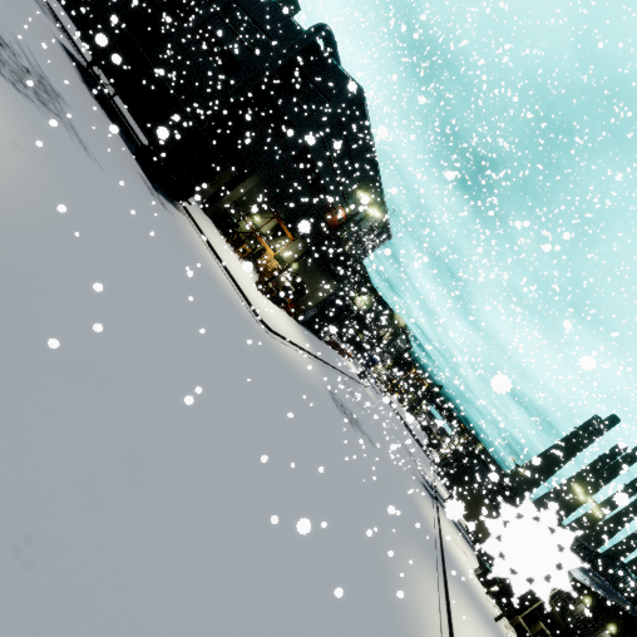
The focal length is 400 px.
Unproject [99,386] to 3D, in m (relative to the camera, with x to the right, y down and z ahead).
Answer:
(-3.69, 1.17, 7.08)

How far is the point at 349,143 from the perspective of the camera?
111 ft

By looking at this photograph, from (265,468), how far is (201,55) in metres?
36.8

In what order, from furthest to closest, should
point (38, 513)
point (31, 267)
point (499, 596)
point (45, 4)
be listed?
point (499, 596), point (45, 4), point (31, 267), point (38, 513)

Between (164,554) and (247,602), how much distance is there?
1.79 m

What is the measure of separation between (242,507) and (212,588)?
224 cm

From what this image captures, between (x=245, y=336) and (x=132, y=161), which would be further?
(x=132, y=161)

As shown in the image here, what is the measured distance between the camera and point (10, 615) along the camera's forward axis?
3794mm

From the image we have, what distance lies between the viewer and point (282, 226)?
34.3 m

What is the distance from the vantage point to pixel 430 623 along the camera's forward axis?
1331 cm

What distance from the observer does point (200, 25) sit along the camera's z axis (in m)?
36.0

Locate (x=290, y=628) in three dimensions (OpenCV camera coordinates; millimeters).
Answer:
(-469, 5418, 6945)

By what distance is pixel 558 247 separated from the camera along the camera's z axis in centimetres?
1248

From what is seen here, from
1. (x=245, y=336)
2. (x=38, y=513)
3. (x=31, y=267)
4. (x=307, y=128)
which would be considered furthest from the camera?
(x=307, y=128)

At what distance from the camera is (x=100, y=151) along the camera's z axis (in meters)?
17.9

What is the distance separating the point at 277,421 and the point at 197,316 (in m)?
4.55

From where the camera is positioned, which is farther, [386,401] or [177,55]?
[177,55]

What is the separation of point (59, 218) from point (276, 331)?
46.9ft

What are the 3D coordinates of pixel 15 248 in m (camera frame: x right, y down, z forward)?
(-5.50, -1.26, 7.77)

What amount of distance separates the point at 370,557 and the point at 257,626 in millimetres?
7437

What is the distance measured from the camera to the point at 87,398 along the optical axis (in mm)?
6631

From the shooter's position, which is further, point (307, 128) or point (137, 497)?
point (307, 128)

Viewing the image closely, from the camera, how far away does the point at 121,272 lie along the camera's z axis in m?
11.1
